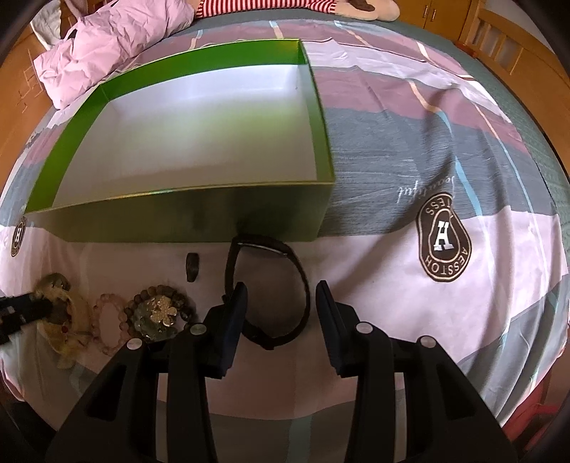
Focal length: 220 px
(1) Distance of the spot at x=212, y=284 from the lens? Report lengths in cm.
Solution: 14.7 cm
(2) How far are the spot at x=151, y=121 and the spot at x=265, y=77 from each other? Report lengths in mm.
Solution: 154 mm
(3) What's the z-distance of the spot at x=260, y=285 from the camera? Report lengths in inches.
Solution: 5.8 in
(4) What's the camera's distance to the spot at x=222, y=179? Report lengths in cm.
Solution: 17.9 cm
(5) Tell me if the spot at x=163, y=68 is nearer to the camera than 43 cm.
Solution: yes
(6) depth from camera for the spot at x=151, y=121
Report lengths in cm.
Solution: 21.9 cm
